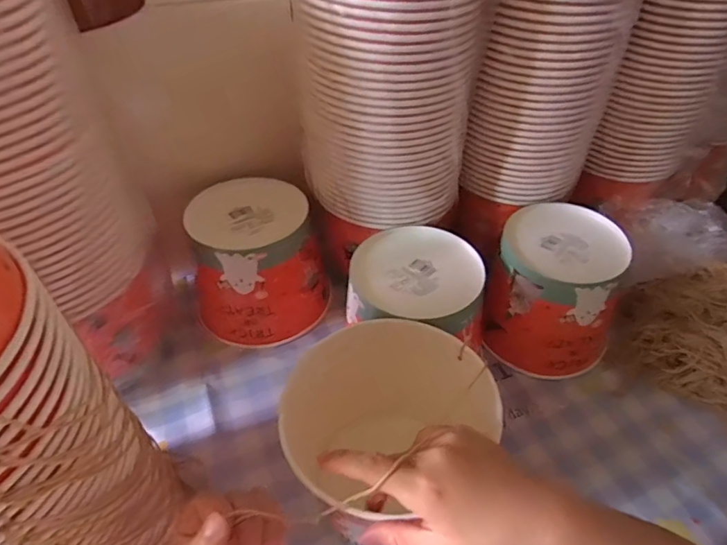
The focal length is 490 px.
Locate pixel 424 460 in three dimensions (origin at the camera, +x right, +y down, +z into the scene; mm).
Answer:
(37, 112, 289)

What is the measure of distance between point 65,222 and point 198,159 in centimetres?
21.5

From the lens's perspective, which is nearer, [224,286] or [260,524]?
[260,524]

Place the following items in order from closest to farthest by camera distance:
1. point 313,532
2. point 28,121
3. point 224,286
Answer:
point 28,121 < point 313,532 < point 224,286

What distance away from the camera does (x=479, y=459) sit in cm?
29.8

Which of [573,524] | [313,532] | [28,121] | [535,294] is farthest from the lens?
[535,294]

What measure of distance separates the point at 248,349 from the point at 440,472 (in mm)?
341

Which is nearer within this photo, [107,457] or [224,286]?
[107,457]

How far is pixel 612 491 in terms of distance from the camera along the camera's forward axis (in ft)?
1.445

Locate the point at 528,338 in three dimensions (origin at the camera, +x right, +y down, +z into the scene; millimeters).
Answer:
(179, 71, 514)

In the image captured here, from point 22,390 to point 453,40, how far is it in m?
0.364

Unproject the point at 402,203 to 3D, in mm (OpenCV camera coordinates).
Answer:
(41, -71, 497)

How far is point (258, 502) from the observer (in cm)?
45.1

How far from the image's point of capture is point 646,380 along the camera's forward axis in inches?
20.59

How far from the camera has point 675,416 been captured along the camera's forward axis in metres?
0.499

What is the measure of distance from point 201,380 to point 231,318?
0.073 m

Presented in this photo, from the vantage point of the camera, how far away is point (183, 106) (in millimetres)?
550

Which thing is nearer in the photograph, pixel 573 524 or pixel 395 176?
pixel 573 524

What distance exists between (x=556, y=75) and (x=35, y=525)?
50.4 centimetres

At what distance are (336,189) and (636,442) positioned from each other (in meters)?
0.405

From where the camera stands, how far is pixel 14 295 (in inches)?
9.37

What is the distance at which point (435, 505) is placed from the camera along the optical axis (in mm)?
273

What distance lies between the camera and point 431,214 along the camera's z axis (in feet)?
1.707
